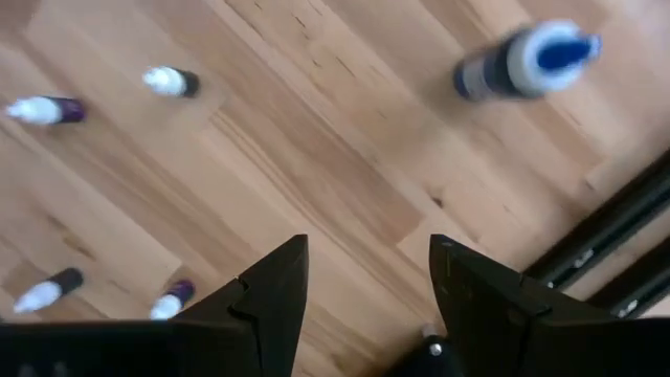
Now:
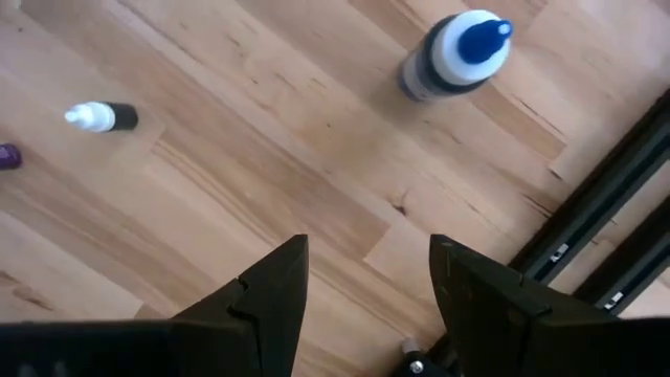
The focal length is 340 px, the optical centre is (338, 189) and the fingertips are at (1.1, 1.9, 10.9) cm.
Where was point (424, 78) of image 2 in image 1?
[491, 81]
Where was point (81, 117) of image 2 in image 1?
[157, 81]
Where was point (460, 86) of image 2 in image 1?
[526, 93]
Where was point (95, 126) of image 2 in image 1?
[167, 90]
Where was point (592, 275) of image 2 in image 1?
[610, 284]
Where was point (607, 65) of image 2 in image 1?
[657, 87]
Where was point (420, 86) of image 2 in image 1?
[484, 88]
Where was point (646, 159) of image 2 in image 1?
out of view
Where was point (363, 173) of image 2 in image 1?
[407, 163]
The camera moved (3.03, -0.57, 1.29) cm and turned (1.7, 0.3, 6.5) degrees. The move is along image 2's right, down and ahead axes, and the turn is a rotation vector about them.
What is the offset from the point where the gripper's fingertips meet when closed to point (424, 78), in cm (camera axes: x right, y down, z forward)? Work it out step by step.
Match in image 1: (491, 81)
Lens distortion: small
Corrected for the turn = (491, 81) rotated by (-1.7, -0.3, -6.5) degrees = (475, 76)
Shift in x = 475 - 424 = 51 px
Pixels from centre = 475 - 338 = 137 px
Depth = (focal length * move right - pixels from centre * move ahead) / shift = (340 * 3.03 - 137 * 1.29) / 51 = (1030.2 - 176.73) / 51 = 853.47 / 51 = 16.7 cm
Right of the camera = (x - centre x) * depth / focal length = (424 - 338) * 16.7 / 340 = 4.2 cm
Down from the camera = (y - centre y) * depth / focal length = (78 - 189) * 16.7 / 340 = -5.5 cm
Offset = (right, down, depth) - fingertips = (4.2, -5.5, 16.7) - (1.1, 1.9, 10.9) = (3.1, -7.4, 5.8) cm
Is that point where the fingertips would close? no
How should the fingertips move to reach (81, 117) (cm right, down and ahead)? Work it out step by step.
Match in image 1: (157, 81)
Lens distortion: small
Corrected for the turn = (157, 81) rotated by (-1.7, -0.3, -6.5) degrees = (146, 113)
Shift in x = 146 - 81 = 65 px
Pixels from centre = 146 - 338 = -192 px
Depth = (focal length * move right - pixels from centre * move ahead) / shift = (340 * 3.03 - (-192) * 1.29) / 65 = (1030.2 - (-247.68)) / 65 = 1277.88 / 65 = 19.7 cm
Right of the camera ≈ -15.2 cm
Down from the camera ≈ -4.2 cm
Offset = (right, down, depth) - fingertips = (-15.2, -4.2, 19.7) - (1.1, 1.9, 10.9) = (-16.3, -6.1, 8.8) cm
Is that point where the fingertips would close? no
